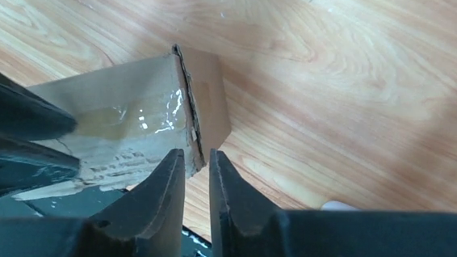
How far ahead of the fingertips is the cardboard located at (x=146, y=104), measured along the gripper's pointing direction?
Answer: 2.8cm
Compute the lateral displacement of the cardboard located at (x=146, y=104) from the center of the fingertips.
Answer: 1.8cm to the left
